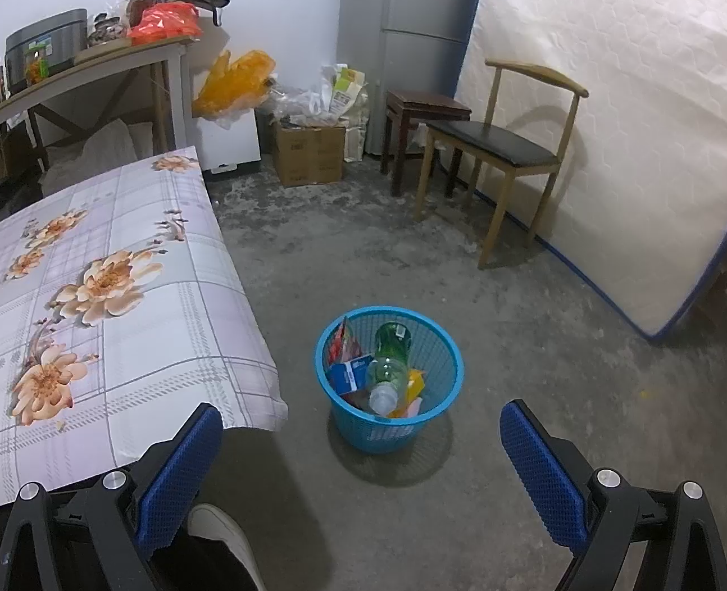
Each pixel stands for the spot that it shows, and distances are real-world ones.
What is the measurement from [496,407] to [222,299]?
0.658 metres

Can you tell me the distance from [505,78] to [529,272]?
33.76 inches

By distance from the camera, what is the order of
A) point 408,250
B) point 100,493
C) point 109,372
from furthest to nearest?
point 408,250
point 109,372
point 100,493

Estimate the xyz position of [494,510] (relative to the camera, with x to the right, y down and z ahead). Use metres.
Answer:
(0.255, 0.412, 0.539)

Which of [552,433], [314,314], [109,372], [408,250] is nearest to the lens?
[109,372]

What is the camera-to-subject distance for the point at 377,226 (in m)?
1.238

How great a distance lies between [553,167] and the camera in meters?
0.958

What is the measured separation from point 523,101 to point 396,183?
0.663 meters

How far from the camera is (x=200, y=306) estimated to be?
262mm

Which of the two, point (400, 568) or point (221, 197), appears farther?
point (221, 197)

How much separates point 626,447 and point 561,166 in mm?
995

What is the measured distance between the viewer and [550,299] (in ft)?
3.362

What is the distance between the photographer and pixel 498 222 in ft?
3.235

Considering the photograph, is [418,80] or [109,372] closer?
[109,372]

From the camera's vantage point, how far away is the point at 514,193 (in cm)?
133.0

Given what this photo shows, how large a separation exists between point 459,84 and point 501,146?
0.809 meters

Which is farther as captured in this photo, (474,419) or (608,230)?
(608,230)

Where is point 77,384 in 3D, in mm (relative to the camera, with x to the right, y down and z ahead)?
(-213, 63, 186)

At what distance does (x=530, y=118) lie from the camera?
1.158m

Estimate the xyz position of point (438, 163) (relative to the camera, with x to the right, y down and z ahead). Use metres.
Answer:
(0.386, -0.686, 1.670)

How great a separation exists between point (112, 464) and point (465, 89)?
5.972 ft

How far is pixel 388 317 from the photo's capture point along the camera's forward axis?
2.105 feet

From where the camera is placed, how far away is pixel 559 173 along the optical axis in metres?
1.114
